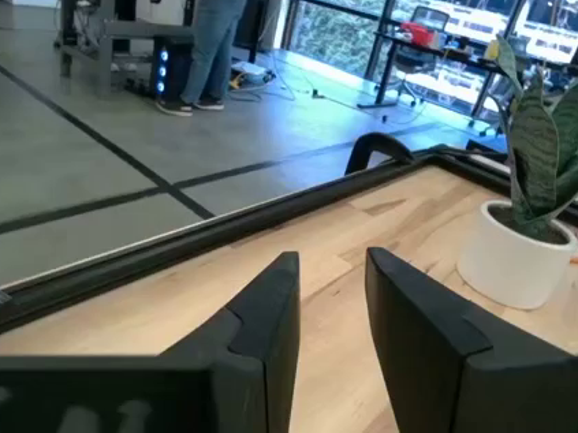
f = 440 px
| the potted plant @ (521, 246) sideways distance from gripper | 0.208 meters right |
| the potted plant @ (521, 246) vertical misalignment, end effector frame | 0.136 meters down |
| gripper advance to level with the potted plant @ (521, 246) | 0.279 meters |
